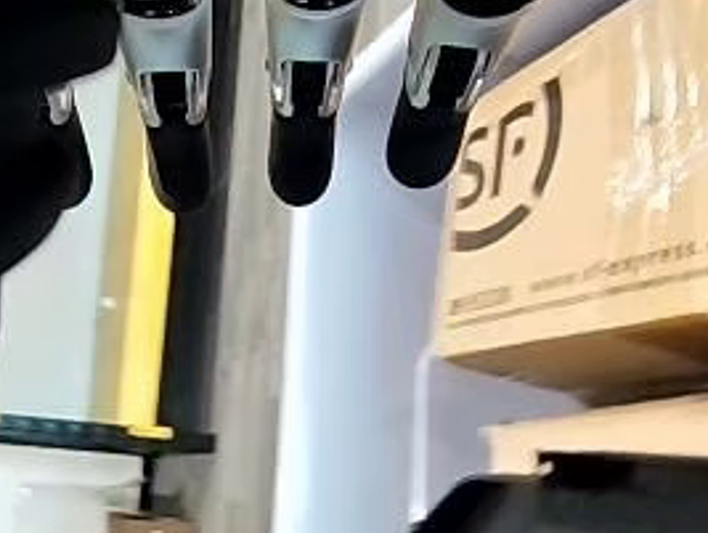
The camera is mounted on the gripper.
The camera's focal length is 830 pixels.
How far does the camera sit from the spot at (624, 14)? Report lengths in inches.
16.0
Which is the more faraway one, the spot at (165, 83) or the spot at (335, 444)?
spot at (335, 444)
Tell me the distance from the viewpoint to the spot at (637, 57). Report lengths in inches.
15.6
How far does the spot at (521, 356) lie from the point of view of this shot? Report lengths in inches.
17.6
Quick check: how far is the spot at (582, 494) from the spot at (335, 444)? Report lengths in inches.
5.6
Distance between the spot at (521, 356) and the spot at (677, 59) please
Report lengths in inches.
6.2
